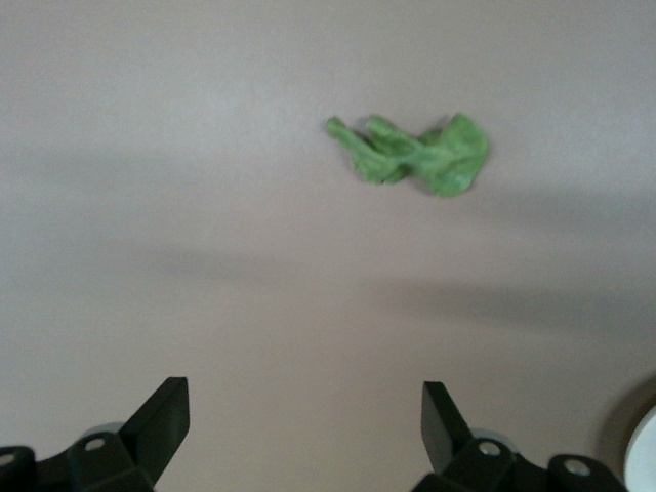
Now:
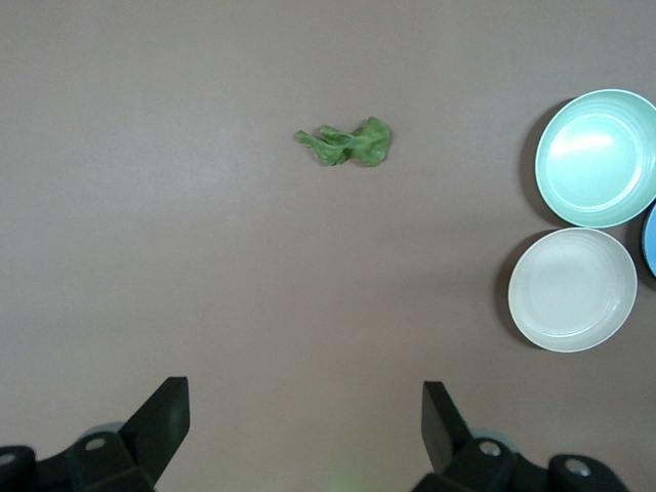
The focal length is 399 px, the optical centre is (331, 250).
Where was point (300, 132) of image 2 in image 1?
[334, 120]
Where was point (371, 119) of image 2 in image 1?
[459, 118]
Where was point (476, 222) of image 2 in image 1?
[599, 321]
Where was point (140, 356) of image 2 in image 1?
[66, 395]
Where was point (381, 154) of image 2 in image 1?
[464, 181]
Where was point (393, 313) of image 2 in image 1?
hidden
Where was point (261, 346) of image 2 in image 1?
[227, 423]
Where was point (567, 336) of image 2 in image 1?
out of view
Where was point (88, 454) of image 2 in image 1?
on the gripper
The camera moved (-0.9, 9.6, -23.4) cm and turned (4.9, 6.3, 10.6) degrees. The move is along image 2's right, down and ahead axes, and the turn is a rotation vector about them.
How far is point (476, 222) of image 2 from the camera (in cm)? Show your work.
In image 1: (599, 321)
Lens distortion: small
Corrected for the turn = (599, 321) rotated by (-4.9, -6.3, -10.6) degrees = (553, 306)
Shift in y = 306 - 222 = 84 px
Pixels from centre = 306 - 250 = 56 px
Depth = (focal length * move down - pixels from centre * move ahead) / shift = (399 * 9.6 - 56 * (-23.4)) / 84 = (3830.4 - (-1310.4)) / 84 = 5140.8 / 84 = 61.2 cm
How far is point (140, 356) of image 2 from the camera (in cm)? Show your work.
In image 1: (66, 395)
Lens distortion: small
Corrected for the turn = (66, 395) rotated by (-4.9, -6.3, -10.6) degrees = (24, 507)
Shift in y = 507 - 356 = 151 px
Pixels from centre = 507 - 250 = 257 px
Depth = (focal length * move down - pixels from centre * move ahead) / shift = (399 * 9.6 - 257 * (-23.4)) / 151 = (3830.4 - (-6013.8)) / 151 = 9844.2 / 151 = 65.2 cm
